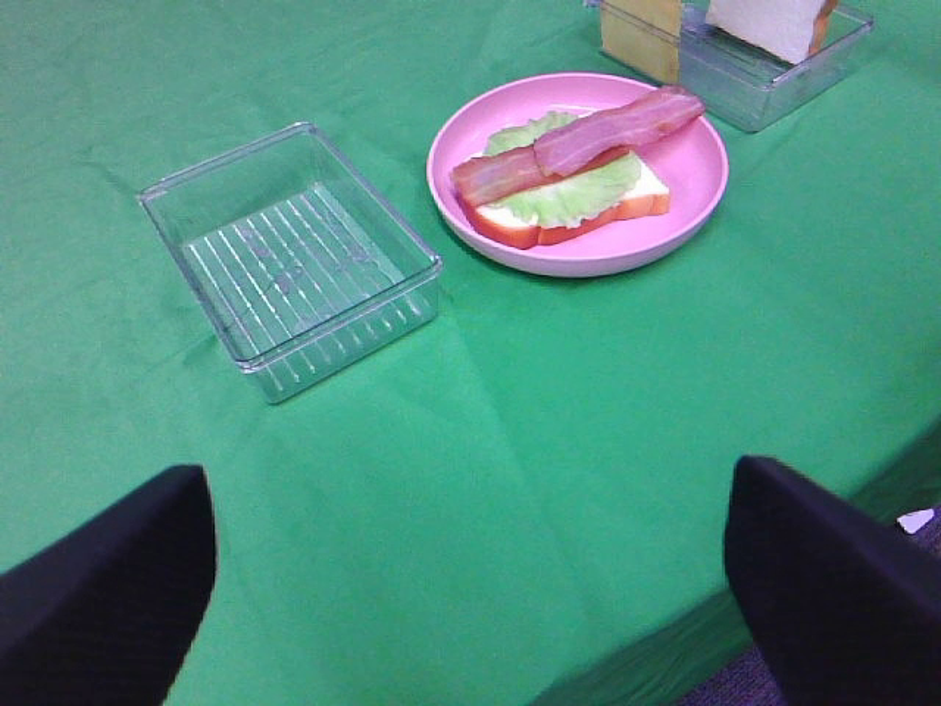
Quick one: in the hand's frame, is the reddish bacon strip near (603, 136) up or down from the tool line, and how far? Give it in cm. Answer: Up 1.1 centimetres.
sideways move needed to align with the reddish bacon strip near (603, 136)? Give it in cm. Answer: Right 10.4 centimetres.
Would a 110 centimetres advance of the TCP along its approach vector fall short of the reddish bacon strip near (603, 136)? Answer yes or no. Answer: No.
